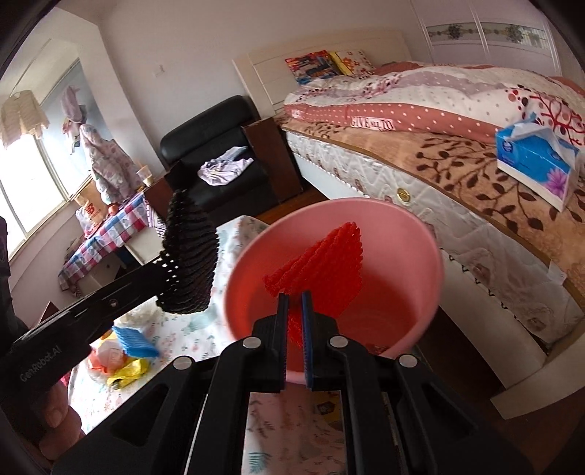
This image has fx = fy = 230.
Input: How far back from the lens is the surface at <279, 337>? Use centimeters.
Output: 8.4 cm.
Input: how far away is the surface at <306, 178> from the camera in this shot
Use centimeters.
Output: Somewhere near 136.5 cm.
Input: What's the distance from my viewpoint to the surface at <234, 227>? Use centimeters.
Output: Maybe 39.4 cm.
